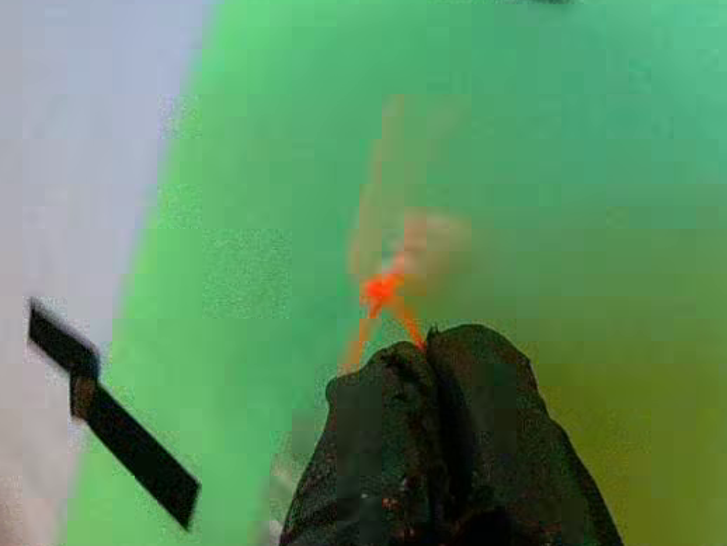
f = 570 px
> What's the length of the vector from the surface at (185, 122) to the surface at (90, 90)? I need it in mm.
Approx. 46 mm
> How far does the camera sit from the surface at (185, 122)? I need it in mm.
Approx. 158 mm
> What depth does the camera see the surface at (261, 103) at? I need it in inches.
Approx. 5.6 in
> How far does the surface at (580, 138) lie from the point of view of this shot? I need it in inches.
Approx. 4.1 in
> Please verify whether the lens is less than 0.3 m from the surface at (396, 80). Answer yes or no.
Yes
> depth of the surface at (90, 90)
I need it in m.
Approx. 0.181 m
